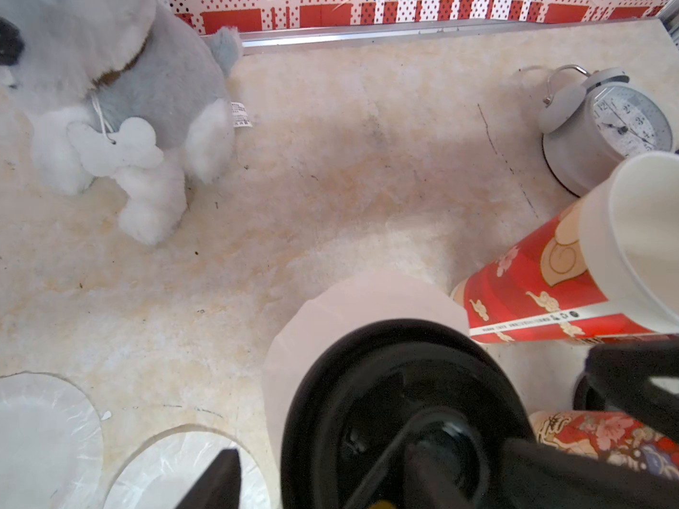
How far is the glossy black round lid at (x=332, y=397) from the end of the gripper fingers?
0.019 meters.
